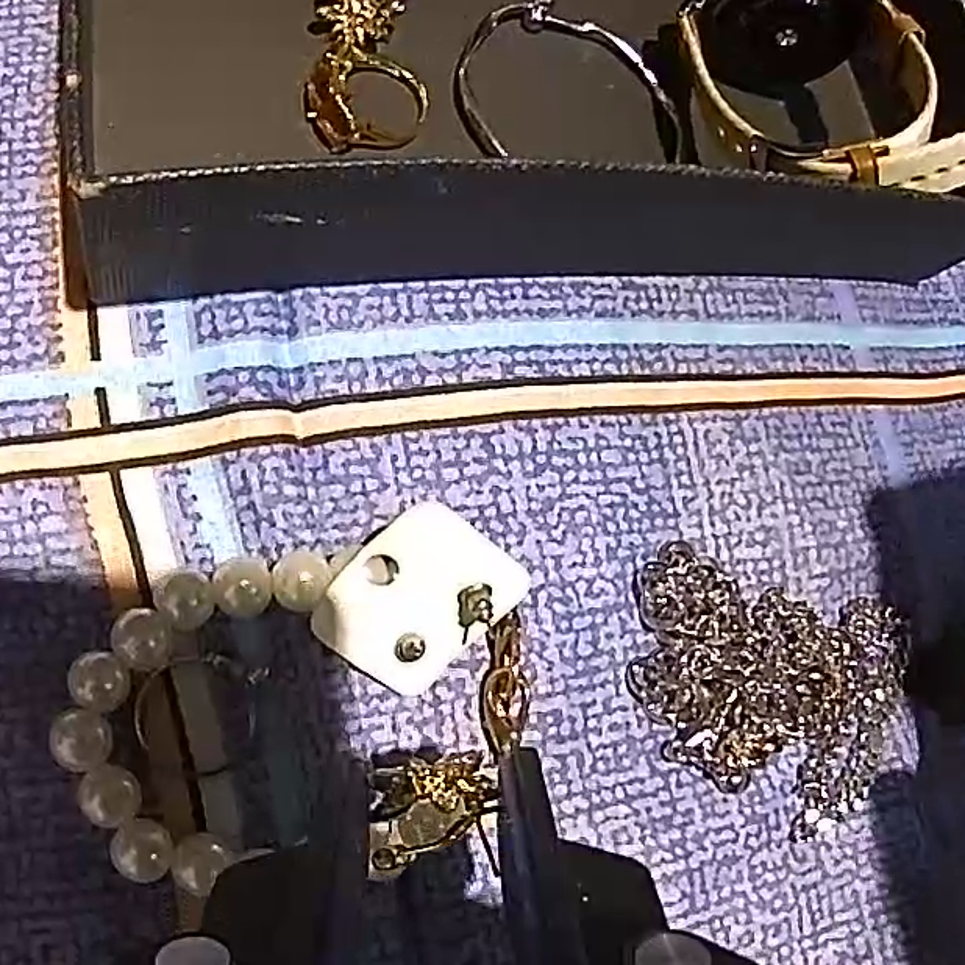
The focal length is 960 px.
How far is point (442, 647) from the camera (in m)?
0.161
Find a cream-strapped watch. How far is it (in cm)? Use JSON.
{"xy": [814, 80], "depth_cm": 22.2}
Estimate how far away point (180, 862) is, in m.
0.144
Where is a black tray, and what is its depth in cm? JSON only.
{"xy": [531, 228], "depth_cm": 16.4}
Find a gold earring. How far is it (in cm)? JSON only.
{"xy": [439, 783], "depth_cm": 15.9}
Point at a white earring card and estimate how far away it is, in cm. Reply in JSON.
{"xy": [422, 609], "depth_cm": 15.8}
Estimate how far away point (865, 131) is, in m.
0.225
